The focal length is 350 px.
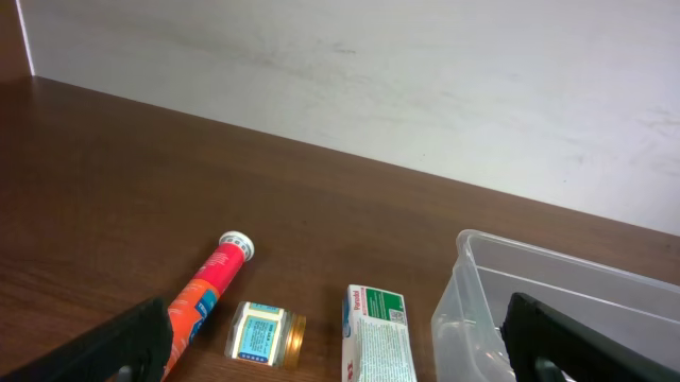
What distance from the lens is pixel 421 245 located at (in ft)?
1.429

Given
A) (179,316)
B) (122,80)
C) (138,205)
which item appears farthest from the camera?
(122,80)

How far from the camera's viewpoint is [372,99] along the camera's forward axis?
579mm

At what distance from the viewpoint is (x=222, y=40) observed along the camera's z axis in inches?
21.77

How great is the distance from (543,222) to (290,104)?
474 millimetres

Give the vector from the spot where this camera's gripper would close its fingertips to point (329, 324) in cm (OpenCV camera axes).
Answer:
(-0.9, 8.2, 20.5)

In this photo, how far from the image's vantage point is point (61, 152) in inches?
16.63

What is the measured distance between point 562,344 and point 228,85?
60.6 centimetres

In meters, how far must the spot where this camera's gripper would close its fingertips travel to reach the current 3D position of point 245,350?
0.168

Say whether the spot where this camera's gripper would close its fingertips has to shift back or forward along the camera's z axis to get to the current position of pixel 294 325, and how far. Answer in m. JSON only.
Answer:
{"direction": "forward", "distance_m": 0.152}

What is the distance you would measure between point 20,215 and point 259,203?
0.747 ft

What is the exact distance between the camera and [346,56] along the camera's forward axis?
1.803 feet

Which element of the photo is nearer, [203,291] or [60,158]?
[203,291]

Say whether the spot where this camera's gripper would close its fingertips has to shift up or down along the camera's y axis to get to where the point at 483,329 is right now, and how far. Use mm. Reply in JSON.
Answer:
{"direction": "down", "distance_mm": 51}

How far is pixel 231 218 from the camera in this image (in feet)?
1.285

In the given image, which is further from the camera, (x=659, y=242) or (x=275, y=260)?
(x=659, y=242)

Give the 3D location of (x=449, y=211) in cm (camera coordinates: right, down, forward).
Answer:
(16.7, 3.0, 52.9)

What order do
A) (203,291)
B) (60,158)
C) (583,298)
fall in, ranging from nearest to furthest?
(203,291) → (583,298) → (60,158)

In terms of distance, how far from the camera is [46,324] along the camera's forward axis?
9.48 inches

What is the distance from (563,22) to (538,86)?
0.305 ft

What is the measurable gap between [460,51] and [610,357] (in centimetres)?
55.0

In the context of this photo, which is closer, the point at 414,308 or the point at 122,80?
the point at 414,308

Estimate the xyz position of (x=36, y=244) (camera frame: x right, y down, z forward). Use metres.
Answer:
(-0.264, 0.046, 0.296)

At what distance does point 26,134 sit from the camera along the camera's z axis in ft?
1.437

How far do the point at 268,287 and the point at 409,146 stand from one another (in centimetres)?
38.9

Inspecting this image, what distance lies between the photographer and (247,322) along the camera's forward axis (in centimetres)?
24.0

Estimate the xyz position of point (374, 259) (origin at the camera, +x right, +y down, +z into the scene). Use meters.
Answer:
(0.038, 0.076, 0.391)
